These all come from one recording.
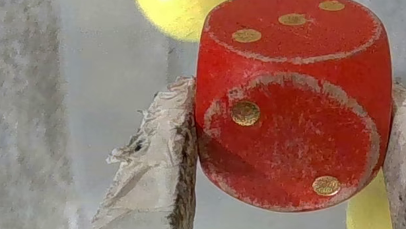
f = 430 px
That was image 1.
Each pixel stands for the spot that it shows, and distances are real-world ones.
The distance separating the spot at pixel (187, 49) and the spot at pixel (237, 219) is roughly 12.7 cm.
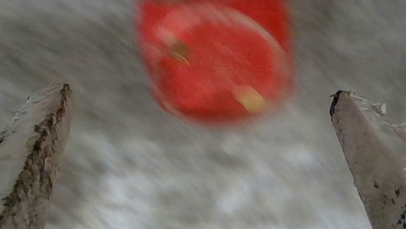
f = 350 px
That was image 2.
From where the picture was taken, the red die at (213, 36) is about 10.8 cm away.
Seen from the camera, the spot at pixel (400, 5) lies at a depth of 15.1 cm.
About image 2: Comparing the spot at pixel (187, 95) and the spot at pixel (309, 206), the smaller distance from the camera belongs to the spot at pixel (187, 95).
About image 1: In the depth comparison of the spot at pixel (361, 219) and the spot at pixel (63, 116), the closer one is the spot at pixel (361, 219).
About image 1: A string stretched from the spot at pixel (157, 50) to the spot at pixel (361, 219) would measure 18.6 cm.
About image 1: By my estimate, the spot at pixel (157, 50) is 31.3 cm from the camera.
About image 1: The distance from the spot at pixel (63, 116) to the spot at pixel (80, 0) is 10.7 cm.
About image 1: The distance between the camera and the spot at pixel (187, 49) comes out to 29.6 cm.
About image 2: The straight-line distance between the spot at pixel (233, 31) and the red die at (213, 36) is 0.6 cm.
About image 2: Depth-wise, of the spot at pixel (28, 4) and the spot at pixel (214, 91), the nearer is the spot at pixel (214, 91).
